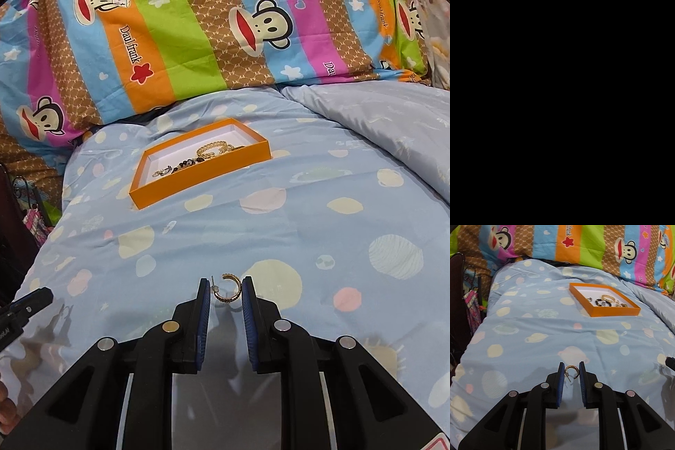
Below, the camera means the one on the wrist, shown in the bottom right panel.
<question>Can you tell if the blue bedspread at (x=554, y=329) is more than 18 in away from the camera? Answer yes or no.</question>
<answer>no</answer>
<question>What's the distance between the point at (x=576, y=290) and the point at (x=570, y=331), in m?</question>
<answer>Roughly 0.178 m in a straight line.</answer>
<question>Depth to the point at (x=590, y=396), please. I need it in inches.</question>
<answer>Roughly 2.7 in.</answer>
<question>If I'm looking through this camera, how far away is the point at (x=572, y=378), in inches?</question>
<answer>5.9 in.</answer>
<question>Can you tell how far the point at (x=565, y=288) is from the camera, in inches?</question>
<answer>Approximately 15.7 in.</answer>
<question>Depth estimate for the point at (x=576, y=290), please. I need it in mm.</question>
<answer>328 mm.</answer>
